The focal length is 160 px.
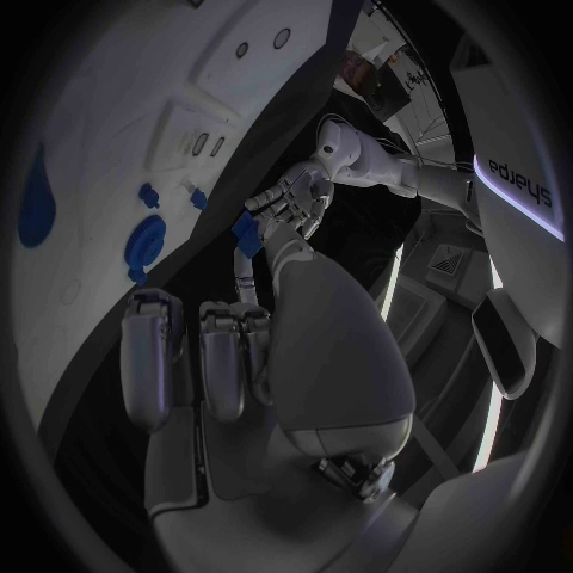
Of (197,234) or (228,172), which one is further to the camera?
(197,234)

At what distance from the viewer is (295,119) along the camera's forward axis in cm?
35.7

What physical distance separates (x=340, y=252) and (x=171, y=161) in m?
1.174

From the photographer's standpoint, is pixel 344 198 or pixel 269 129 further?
pixel 344 198

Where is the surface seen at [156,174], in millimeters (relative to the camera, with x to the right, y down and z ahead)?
(-118, -84, 110)

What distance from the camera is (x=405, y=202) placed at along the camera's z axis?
44.58 inches

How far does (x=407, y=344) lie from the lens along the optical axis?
1.873 m

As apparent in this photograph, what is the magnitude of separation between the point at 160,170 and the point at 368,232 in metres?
1.334

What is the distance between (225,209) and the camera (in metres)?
0.462

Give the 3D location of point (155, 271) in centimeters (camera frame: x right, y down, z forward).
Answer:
(-23.9, -2.2, 24.9)

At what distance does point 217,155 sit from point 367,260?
1.303 metres

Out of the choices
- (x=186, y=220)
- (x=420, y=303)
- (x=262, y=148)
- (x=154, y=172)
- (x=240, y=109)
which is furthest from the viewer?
(x=420, y=303)

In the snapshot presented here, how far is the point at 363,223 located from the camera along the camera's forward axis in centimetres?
111.6

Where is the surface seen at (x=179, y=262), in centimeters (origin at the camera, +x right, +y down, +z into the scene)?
(-26.5, -5.0, 36.6)

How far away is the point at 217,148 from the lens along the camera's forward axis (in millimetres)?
165

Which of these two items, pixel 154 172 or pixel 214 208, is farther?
pixel 214 208

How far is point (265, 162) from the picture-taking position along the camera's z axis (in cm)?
47.8

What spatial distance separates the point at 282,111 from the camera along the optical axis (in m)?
0.251

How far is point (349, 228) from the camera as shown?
3.633ft

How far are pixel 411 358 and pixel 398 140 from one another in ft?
7.350

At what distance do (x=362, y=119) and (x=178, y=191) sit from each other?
4.614ft

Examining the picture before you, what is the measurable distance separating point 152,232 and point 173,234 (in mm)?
98

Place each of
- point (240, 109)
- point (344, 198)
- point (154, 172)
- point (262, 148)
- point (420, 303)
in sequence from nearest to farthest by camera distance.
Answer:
point (154, 172)
point (240, 109)
point (262, 148)
point (344, 198)
point (420, 303)
